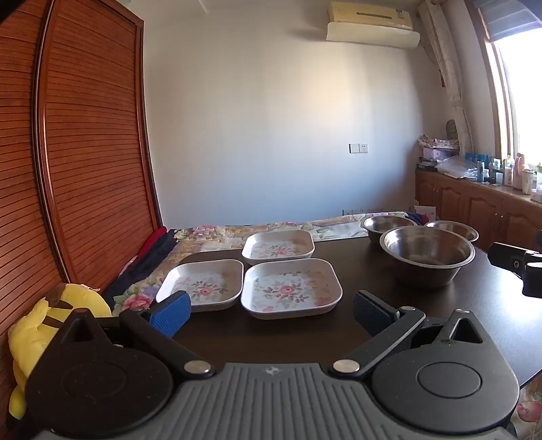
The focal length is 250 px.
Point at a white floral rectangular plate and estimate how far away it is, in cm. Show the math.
Location: (296, 287)
Opposite edges: (241, 293), (339, 284)
Size in the image = √((339 - 241)² + (293 - 284)²) = 98 px
True size ≈ 14.9 cm
Distance from the camera = focal length · true size / size in the image = 250 · 14.9 / 98 = 38.0 cm
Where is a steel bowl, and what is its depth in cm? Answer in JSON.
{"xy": [428, 256], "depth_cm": 41.1}
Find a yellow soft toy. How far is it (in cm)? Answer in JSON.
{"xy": [64, 297], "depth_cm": 48.7}
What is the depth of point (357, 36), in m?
1.58
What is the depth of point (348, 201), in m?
2.19
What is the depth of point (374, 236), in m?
0.50
